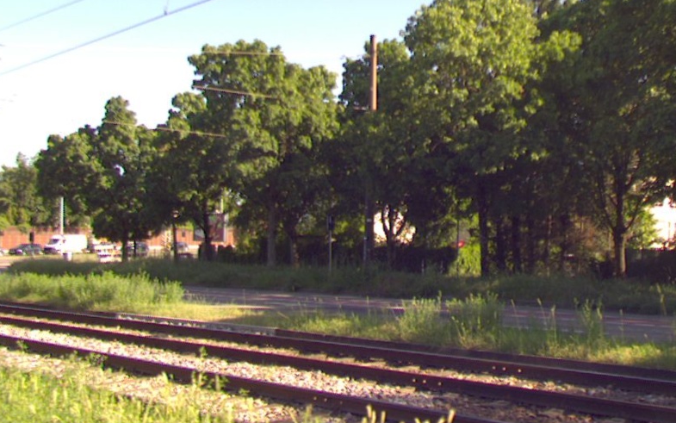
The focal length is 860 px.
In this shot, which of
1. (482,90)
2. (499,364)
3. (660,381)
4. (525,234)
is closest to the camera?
(660,381)

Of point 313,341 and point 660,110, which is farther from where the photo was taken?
point 660,110

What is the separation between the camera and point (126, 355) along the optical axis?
1380cm

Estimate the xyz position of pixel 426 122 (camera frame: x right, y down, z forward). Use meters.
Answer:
(3.32, -3.20, 31.79)

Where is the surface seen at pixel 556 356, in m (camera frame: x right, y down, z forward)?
(2.93, 1.88, 11.25)

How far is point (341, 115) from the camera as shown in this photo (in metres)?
47.8

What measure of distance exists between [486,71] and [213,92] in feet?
59.0

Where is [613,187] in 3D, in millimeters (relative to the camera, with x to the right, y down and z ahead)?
(13645, -1182, 41630)

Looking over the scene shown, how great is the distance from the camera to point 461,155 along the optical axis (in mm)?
30676

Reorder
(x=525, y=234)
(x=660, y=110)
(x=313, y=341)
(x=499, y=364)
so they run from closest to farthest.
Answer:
(x=499, y=364), (x=313, y=341), (x=660, y=110), (x=525, y=234)

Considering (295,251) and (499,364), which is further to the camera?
(295,251)

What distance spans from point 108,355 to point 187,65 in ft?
110

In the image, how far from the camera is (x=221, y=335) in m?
15.4

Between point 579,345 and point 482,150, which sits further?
point 482,150

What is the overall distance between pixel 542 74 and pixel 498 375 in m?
23.5

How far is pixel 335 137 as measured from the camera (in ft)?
151

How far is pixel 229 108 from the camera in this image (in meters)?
44.0

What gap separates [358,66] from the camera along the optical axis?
51.9 m

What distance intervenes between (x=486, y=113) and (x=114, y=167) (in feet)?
120

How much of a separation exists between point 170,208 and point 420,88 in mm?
25844

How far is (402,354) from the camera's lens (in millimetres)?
13150

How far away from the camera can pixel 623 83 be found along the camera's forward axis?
25094 mm

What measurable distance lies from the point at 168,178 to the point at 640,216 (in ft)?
92.0
